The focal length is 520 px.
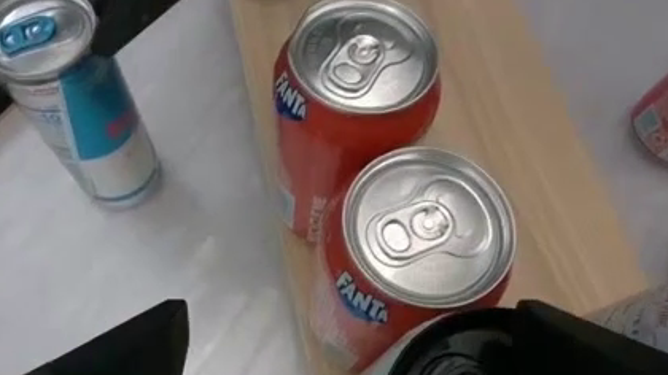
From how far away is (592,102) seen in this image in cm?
40.6

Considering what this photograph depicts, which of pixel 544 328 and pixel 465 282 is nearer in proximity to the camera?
pixel 544 328

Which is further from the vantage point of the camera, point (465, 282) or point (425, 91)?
point (425, 91)

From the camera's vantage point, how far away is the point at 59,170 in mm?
333

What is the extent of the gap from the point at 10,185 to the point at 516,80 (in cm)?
34.0

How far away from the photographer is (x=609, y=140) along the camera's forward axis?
1.283ft

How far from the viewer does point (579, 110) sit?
40.1 centimetres

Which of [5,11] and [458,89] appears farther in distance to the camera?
[458,89]

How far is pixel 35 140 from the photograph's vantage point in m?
0.34

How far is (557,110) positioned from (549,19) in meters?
0.13

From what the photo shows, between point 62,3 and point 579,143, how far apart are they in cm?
30.0

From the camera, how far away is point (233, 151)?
35.3cm

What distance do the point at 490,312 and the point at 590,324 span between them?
0.03 meters

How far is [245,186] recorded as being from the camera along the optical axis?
0.34m

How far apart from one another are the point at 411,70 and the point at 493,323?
102 millimetres

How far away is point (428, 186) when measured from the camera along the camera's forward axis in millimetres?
166

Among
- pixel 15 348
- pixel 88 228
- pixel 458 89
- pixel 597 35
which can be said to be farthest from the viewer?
pixel 597 35

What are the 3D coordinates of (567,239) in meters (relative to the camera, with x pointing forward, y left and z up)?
(0.302, -0.133, -0.030)

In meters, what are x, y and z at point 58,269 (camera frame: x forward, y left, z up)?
(0.304, 0.171, -0.050)

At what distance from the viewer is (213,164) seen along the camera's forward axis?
347mm

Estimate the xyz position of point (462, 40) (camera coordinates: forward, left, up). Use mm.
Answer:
(365, -86, 99)

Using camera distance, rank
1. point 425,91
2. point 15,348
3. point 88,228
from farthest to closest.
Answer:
point 88,228, point 15,348, point 425,91

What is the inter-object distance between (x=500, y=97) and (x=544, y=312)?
26.9 centimetres
